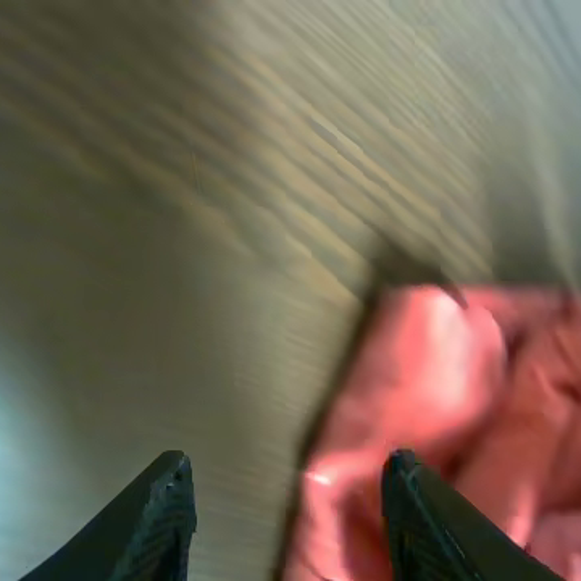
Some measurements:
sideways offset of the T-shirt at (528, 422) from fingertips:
right: 10.6 cm
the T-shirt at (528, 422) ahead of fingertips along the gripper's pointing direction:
11.2 cm
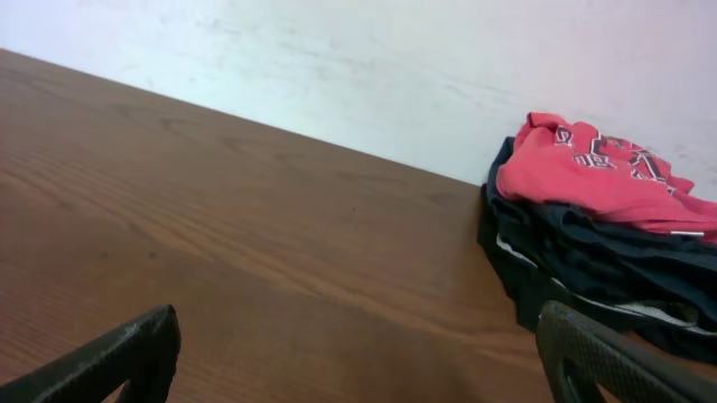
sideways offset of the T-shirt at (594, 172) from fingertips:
right: 24.8 cm
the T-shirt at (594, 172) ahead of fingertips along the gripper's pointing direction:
28.5 cm
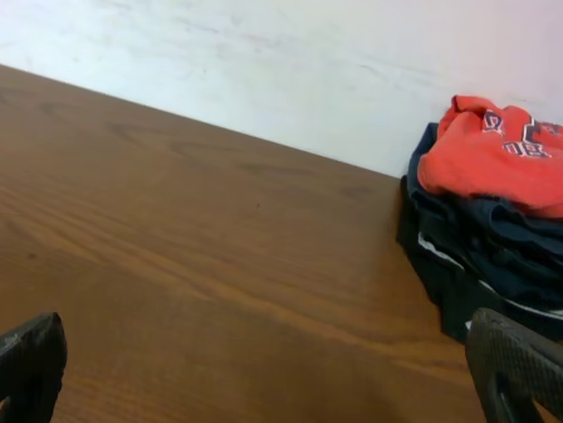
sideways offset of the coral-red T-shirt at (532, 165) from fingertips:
right: 24.9 cm
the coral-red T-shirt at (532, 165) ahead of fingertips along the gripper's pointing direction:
28.4 cm
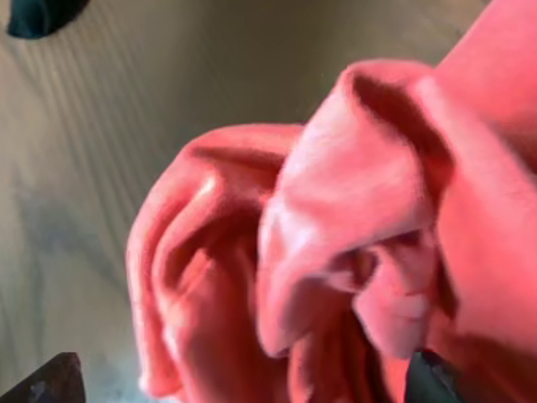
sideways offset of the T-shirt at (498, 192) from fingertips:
right: 4.2 cm
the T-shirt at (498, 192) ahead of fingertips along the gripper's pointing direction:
0.6 cm
